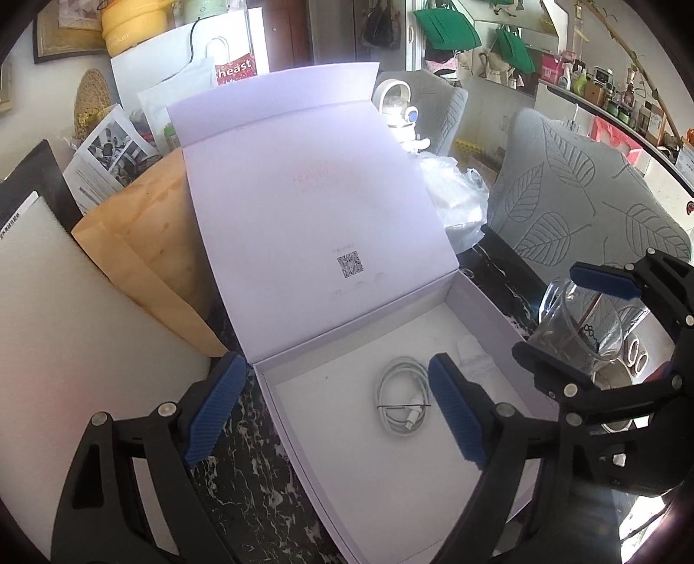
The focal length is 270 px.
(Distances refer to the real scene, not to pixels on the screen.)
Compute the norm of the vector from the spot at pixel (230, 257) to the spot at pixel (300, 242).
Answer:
61 millimeters
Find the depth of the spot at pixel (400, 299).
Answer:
241 millimeters
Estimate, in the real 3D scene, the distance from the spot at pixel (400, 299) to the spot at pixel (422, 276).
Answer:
32 millimeters
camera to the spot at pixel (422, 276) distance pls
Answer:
247 millimeters
